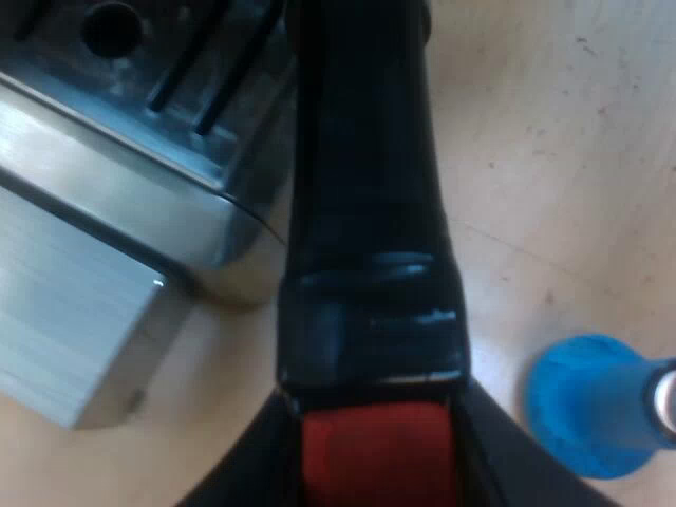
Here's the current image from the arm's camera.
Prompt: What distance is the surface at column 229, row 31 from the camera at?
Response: Approximately 201 mm.

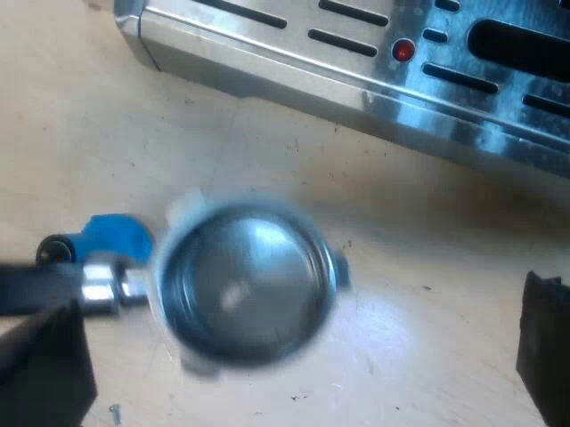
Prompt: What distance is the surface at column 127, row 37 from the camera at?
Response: Approximately 306 mm.

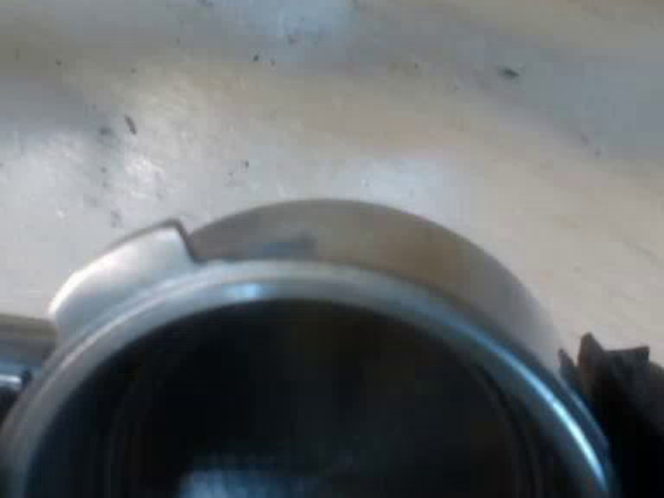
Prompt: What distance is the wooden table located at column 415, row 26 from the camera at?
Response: Approximately 260 mm.

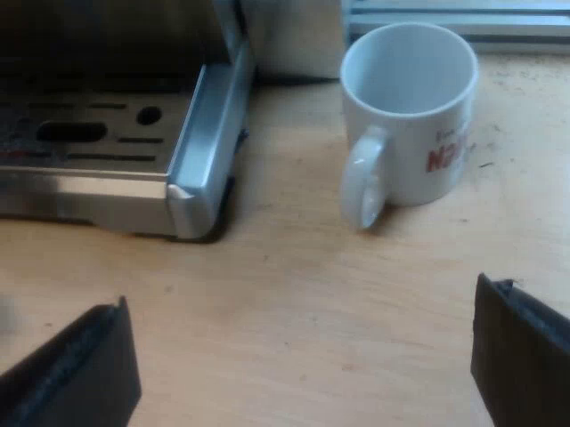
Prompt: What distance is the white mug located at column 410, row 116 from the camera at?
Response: Approximately 308 mm.

